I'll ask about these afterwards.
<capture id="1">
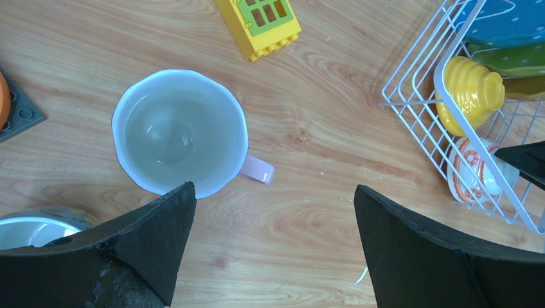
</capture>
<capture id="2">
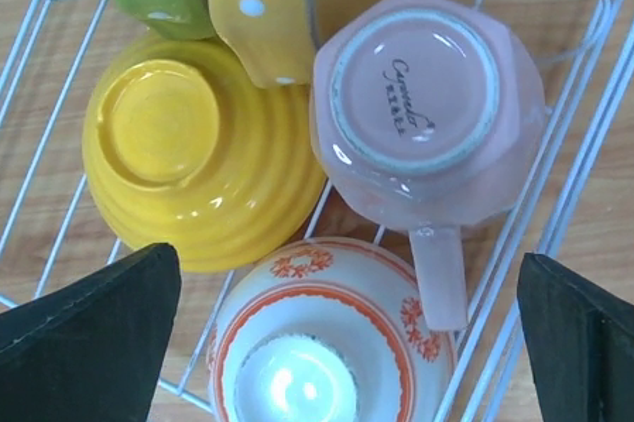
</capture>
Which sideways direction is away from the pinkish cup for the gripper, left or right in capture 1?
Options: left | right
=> right
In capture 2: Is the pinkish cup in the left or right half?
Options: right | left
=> right
